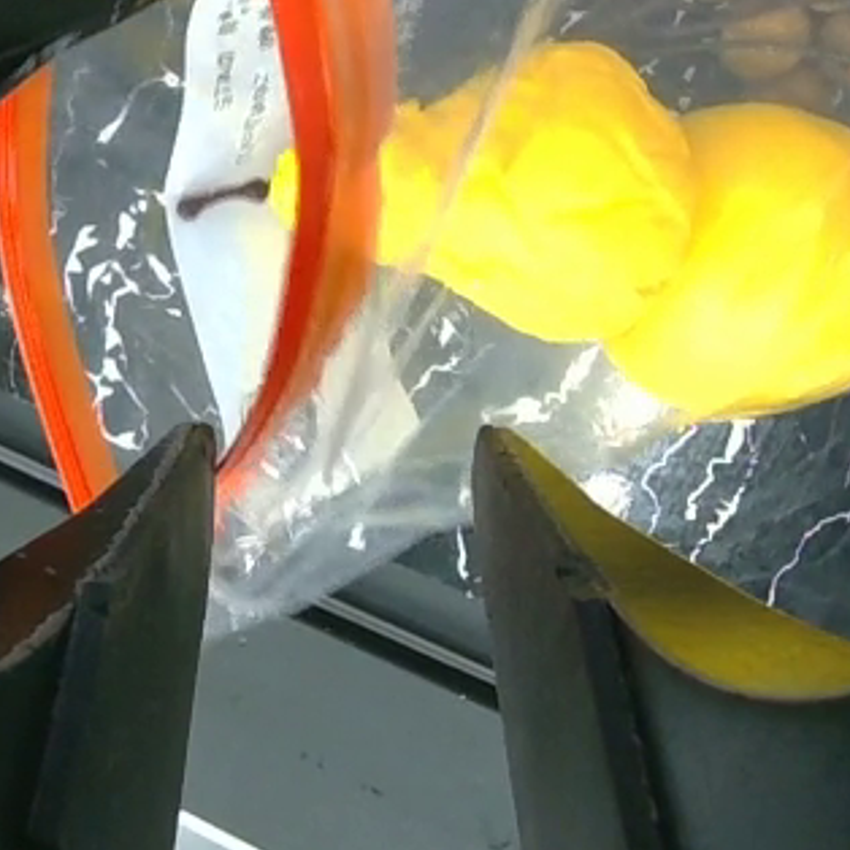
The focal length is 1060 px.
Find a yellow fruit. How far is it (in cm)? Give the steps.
Position in the image: (791, 301)
Edge pixels: (733, 415), (831, 123)
Apparent size = √((831 − 733)² + (415 − 123)²) = 308 px
Actual size ≈ 7.3 cm
Depth = focal length × actual size ÷ apparent size = 1060 × 7.3 ÷ 308 = 25.1 cm
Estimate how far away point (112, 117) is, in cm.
38.7
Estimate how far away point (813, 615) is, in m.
0.352
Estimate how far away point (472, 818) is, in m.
0.417
